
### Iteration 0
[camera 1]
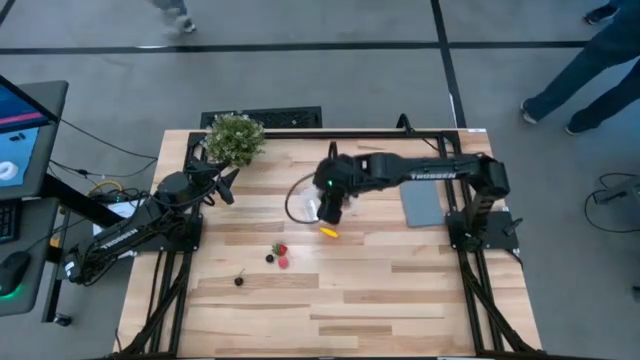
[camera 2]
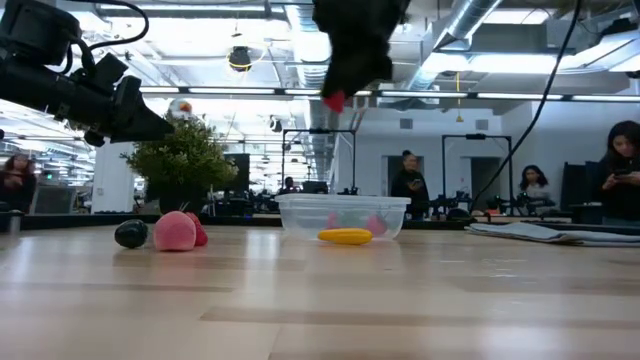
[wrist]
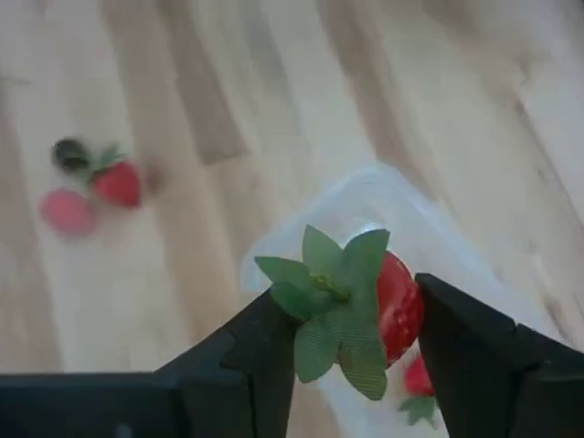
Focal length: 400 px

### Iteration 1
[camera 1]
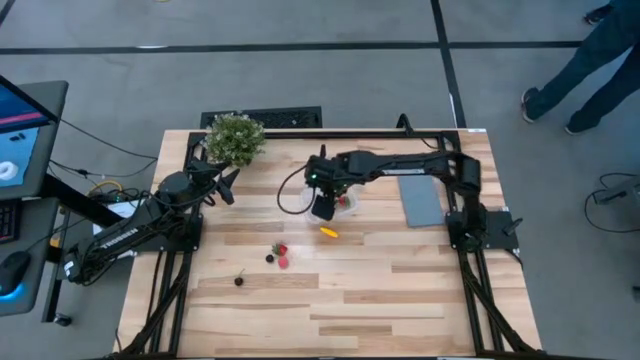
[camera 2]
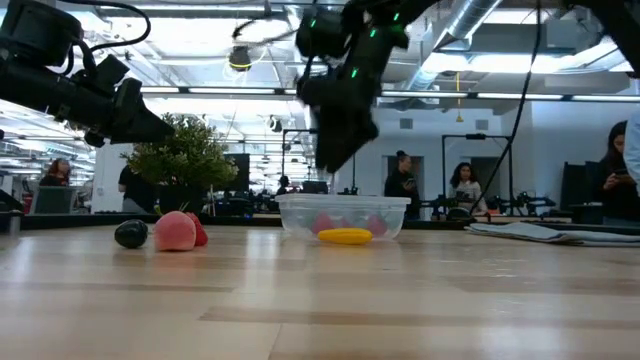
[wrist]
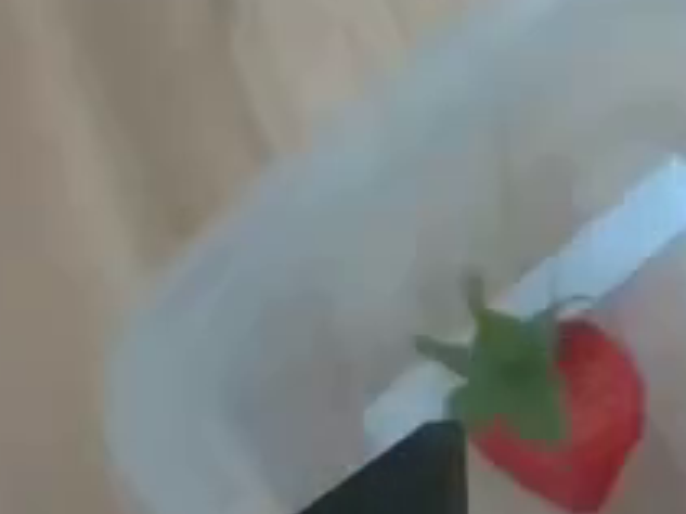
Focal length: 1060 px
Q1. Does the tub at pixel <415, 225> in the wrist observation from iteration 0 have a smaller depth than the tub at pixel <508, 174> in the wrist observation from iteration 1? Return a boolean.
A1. false

